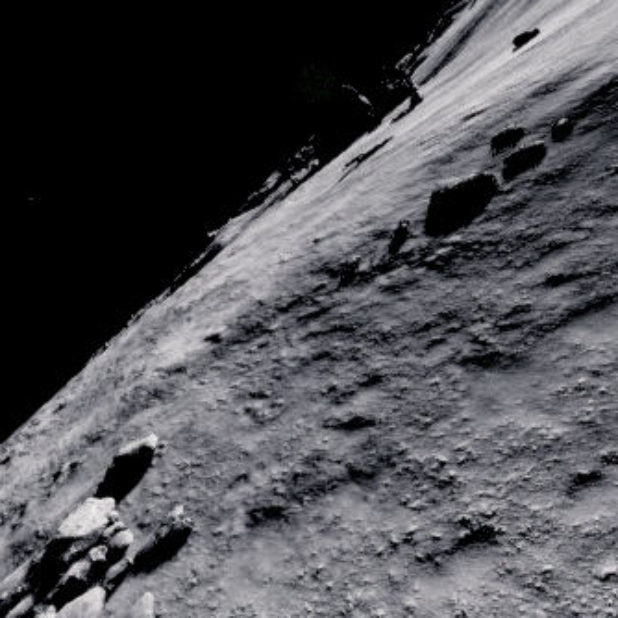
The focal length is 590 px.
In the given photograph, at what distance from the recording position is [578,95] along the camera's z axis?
15806mm

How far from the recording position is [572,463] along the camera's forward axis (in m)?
7.27

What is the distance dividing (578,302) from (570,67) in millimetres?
12425

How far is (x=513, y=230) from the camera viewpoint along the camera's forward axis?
12.4 metres

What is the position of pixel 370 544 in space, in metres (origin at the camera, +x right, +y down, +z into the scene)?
(0.78, 2.88, 8.17)

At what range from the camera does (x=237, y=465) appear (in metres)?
11.6

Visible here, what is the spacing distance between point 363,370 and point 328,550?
12.4ft

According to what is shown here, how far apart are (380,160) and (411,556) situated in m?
23.1

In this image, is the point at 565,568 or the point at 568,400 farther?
the point at 568,400

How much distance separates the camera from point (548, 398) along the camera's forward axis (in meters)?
8.25

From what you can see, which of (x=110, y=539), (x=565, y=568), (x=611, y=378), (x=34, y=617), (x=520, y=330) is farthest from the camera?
(x=110, y=539)

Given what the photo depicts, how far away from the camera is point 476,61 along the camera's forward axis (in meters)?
59.0

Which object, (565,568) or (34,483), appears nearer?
(565,568)

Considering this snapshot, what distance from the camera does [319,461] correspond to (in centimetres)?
1023

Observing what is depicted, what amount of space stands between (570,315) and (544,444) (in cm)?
247

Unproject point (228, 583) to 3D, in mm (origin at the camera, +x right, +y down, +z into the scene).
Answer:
(-1136, 3738, 9156)

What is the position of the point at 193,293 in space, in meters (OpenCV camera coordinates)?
(-6.02, -1.05, 31.10)

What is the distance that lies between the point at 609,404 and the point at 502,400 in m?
1.51

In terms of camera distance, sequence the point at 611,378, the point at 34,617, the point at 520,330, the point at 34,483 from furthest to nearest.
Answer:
the point at 34,483 → the point at 34,617 → the point at 520,330 → the point at 611,378

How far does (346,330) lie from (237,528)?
16.0 feet

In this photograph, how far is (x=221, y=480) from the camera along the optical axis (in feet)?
37.7

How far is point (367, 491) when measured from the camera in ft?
29.5
